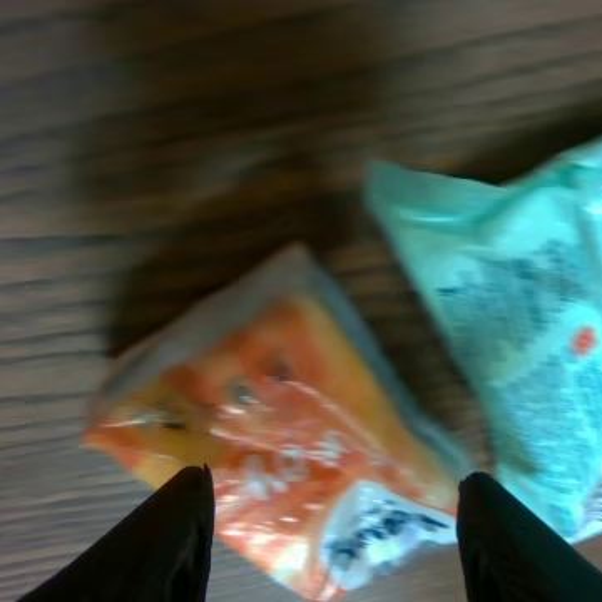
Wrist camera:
| required lateral move for the orange packet | Left. |
